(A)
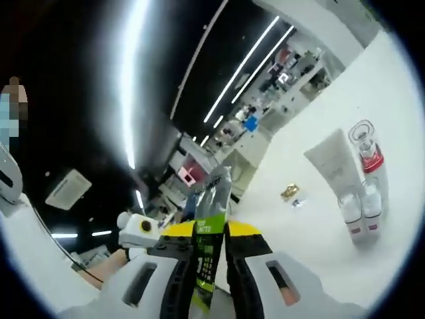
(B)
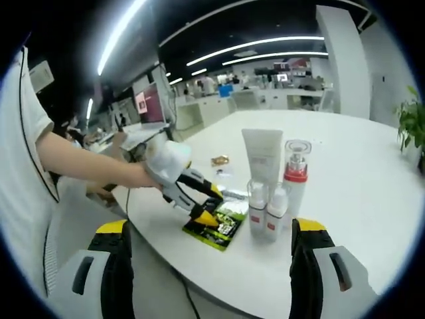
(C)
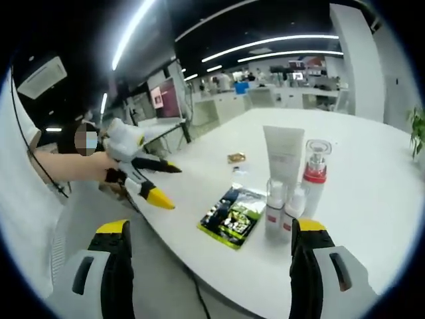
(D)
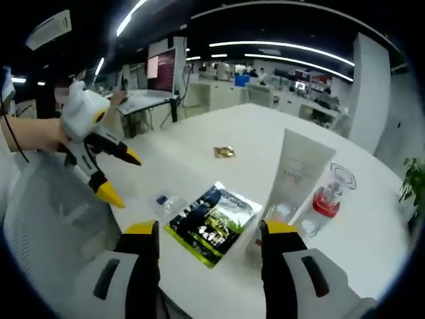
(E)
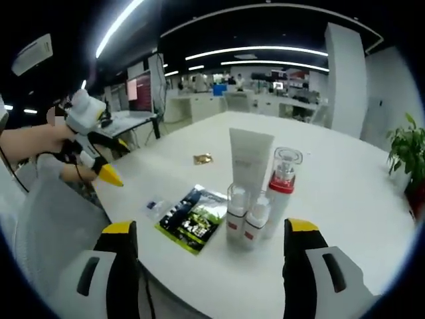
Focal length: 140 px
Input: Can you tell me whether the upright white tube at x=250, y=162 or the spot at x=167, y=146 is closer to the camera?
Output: In the comparison between the upright white tube at x=250, y=162 and the spot at x=167, y=146, the closer to the camera is the upright white tube at x=250, y=162.
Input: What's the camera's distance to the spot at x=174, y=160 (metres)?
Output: The camera sees the spot at x=174, y=160 at a depth of 0.51 m.
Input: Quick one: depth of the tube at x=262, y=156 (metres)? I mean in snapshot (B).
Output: The estimated depth of the tube at x=262, y=156 from the camera is 0.20 m.
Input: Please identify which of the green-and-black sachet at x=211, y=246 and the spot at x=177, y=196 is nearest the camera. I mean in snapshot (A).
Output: When the green-and-black sachet at x=211, y=246 and the spot at x=177, y=196 are compared by distance to the camera, the closer is the green-and-black sachet at x=211, y=246.
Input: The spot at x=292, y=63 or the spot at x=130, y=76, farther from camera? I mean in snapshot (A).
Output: Of the spot at x=292, y=63 and the spot at x=130, y=76, the camera is farther from the spot at x=292, y=63.
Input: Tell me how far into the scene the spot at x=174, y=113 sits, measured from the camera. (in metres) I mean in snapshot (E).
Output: The camera sees the spot at x=174, y=113 at a depth of 3.42 m.
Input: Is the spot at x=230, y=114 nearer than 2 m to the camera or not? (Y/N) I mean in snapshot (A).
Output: N
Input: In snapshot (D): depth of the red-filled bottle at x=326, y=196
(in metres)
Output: In camera coordinates, the red-filled bottle at x=326, y=196 has a depth of 0.11 m.
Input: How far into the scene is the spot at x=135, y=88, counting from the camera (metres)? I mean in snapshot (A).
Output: From where the picture was taken, the spot at x=135, y=88 is about 2.07 m away.
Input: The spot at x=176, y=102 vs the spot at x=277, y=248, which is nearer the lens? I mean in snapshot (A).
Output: When the spot at x=176, y=102 and the spot at x=277, y=248 are compared by distance to the camera, the closer is the spot at x=277, y=248.
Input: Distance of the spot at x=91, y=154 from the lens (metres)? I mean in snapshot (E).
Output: The distance from the camera to the spot at x=91, y=154 is 0.18 m.
